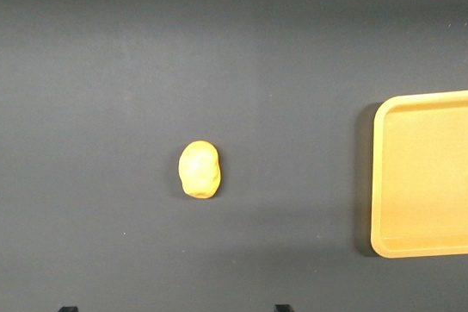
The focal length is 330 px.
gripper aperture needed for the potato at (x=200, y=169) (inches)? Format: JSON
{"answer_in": 2.6}
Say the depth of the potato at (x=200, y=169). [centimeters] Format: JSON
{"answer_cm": 51.9}
